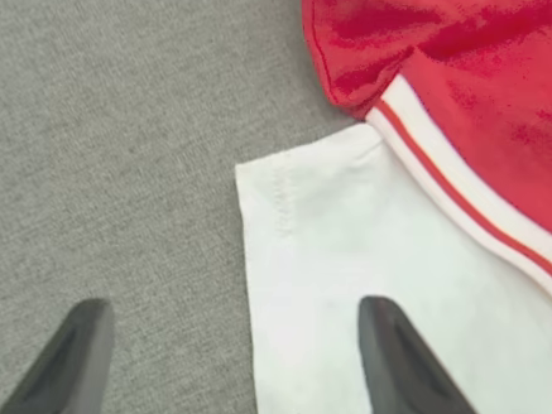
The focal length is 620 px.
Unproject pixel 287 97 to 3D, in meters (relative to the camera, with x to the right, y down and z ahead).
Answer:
(0.004, -0.039, 0.226)

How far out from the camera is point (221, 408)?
185mm

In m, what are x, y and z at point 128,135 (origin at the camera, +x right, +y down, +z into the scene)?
(-0.053, -0.025, 0.218)

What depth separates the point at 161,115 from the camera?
22.2 centimetres

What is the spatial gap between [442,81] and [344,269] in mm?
70

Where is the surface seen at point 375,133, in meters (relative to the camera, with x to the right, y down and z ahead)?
(0.031, -0.023, 0.203)

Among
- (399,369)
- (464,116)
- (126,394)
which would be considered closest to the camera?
(399,369)

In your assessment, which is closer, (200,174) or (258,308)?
(258,308)

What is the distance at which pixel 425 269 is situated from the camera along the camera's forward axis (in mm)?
200

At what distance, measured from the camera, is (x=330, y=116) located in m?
0.224

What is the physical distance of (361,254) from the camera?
19.7cm

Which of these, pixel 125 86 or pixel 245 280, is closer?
pixel 245 280

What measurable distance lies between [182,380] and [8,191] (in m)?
0.091

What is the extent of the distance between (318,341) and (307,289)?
0.64 inches

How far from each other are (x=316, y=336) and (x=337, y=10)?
0.352ft

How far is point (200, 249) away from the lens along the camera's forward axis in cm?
20.3

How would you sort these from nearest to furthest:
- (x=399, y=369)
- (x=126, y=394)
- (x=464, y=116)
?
(x=399, y=369) < (x=126, y=394) < (x=464, y=116)

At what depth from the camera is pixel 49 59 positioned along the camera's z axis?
231 millimetres

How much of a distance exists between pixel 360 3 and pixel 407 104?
36mm

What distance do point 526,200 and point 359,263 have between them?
0.188 feet

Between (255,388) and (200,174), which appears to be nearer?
(255,388)

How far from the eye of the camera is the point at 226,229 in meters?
0.206

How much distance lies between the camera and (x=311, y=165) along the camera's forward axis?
0.653ft
